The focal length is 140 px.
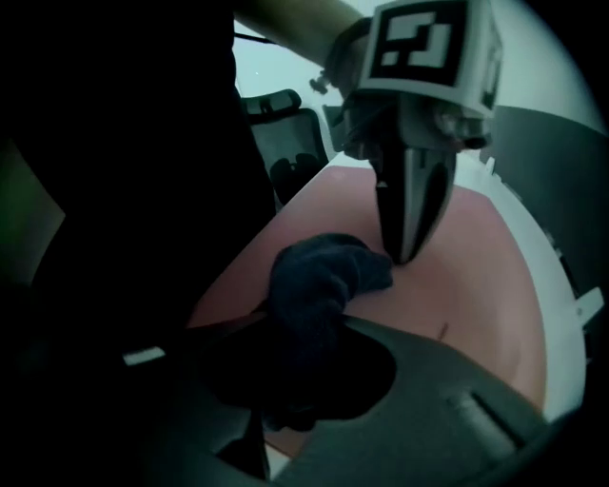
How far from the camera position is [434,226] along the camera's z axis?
10.8 centimetres

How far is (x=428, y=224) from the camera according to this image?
0.102 m

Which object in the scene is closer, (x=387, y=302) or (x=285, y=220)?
(x=387, y=302)

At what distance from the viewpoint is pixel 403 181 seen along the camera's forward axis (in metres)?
0.076

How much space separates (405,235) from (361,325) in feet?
0.255

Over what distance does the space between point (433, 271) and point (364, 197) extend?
0.474 ft

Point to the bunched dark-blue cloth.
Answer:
(319, 281)

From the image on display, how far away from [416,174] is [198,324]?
0.242 meters

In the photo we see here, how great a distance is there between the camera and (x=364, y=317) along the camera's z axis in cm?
10.2

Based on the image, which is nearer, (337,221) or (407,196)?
(407,196)

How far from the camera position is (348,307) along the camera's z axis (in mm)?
111

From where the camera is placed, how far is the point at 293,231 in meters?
0.190

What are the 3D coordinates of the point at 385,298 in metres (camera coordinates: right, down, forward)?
(0.070, 0.048, 0.109)

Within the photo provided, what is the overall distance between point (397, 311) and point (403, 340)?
0.201ft

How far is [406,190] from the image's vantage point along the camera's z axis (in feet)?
0.258

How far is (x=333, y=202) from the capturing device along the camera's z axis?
0.718ft

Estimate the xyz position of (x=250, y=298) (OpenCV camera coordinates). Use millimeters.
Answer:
(-55, 58, 139)

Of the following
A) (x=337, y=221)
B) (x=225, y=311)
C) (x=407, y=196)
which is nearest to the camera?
(x=407, y=196)
